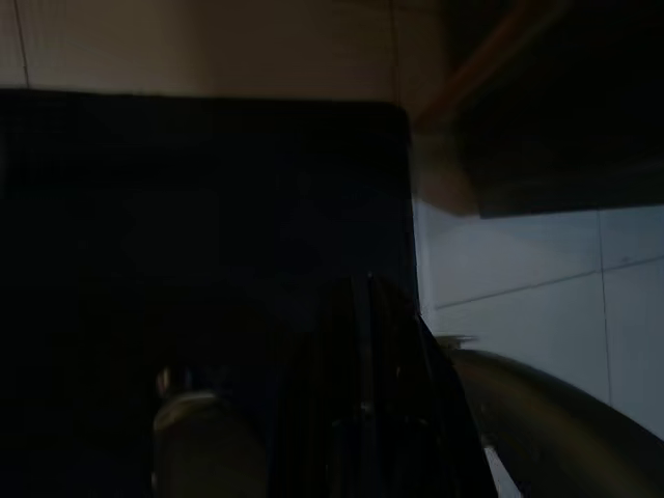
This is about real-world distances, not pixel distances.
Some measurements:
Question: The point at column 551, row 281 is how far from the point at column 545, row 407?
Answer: 78.6 centimeters

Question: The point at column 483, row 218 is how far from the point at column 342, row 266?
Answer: 34.3 centimeters

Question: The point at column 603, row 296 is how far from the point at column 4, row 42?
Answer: 124.8 centimeters

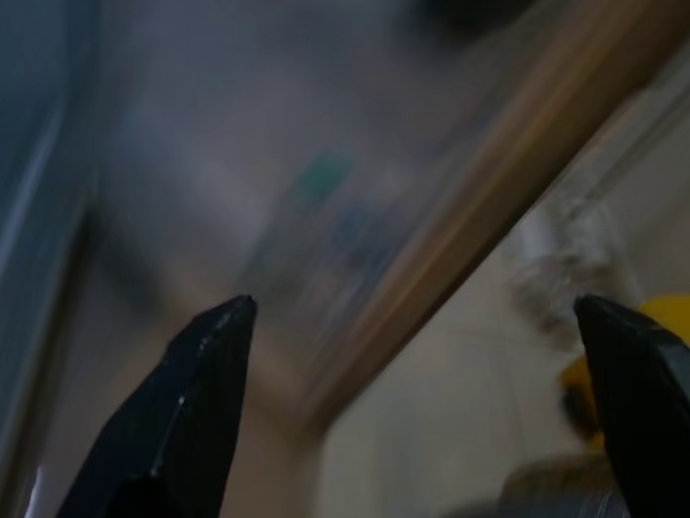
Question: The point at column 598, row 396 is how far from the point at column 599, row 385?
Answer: 0.2 centimeters

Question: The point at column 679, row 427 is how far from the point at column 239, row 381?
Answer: 7.4 centimeters

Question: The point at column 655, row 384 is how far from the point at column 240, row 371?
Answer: 7.2 centimeters

